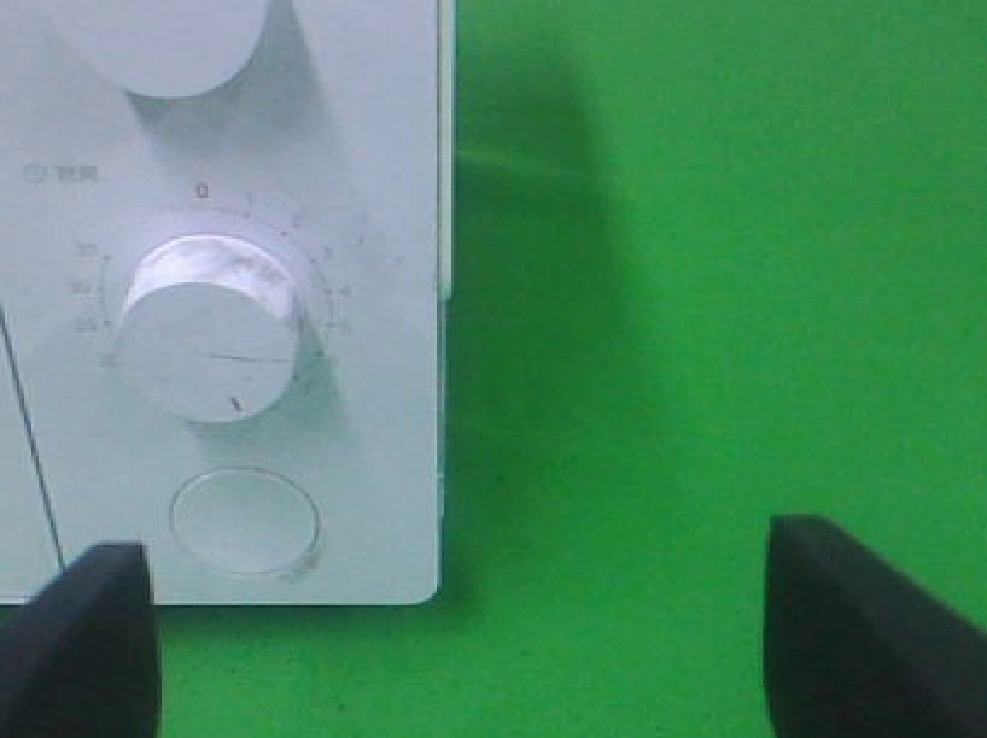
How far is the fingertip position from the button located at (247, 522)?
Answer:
17.5 centimetres
